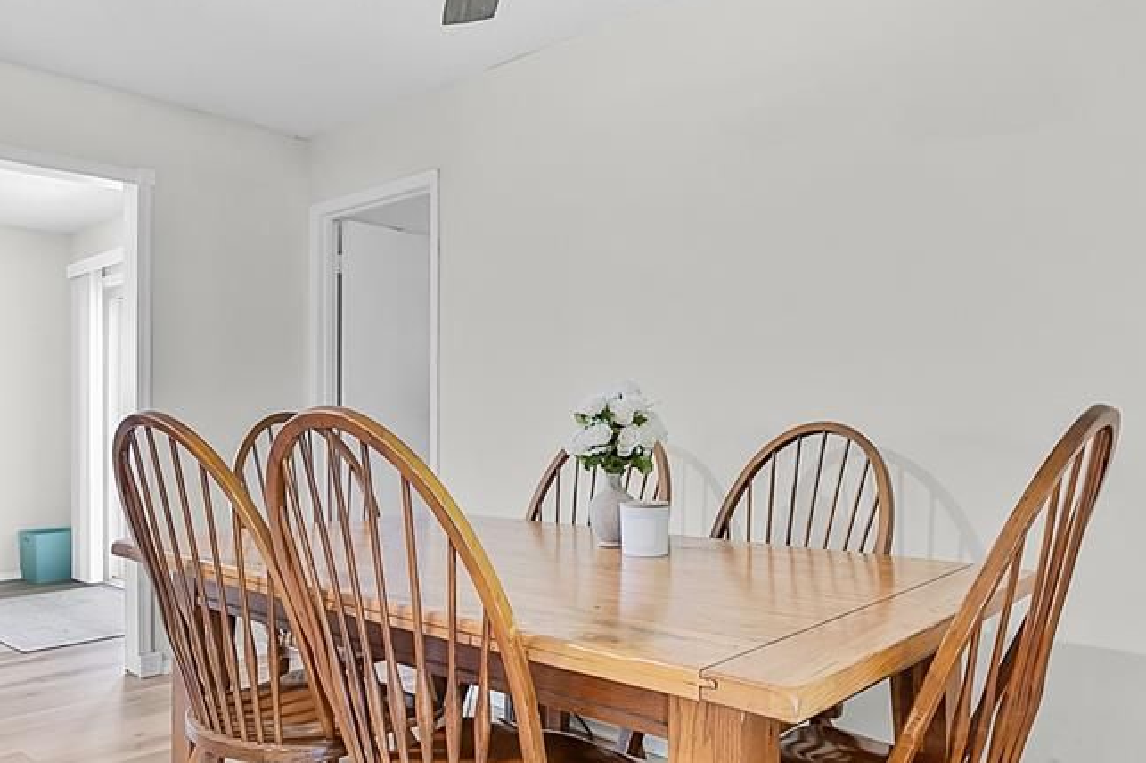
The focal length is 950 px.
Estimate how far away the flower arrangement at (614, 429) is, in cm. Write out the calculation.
Opposite edges: (569, 436), (665, 435)
True span ≈ 19.8 cm
Span in the image = √((665 - 569)² + (436 - 435)²) = 96 px
Distance from the camera = focal length × true span / span in the image = 950 × 19.8 / 96 = 195.9 cm
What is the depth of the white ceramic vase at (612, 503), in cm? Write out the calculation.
Opposite edges: (618, 474), (600, 546)
True span ≈ 16.7 cm
Span in the image = √((618 - 600)² + (546 - 474)²) = 74 px
Distance from the camera = focal length × true span / span in the image = 950 × 16.7 / 74 = 214.4 cm
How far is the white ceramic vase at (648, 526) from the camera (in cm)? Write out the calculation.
Opposite edges: (645, 502), (645, 558)
True span ≈ 12.0 cm
Span in the image = 558 - 502 = 56 px
Distance from the camera = focal length × true span / span in the image = 950 × 12.0 / 56 = 203.6 cm
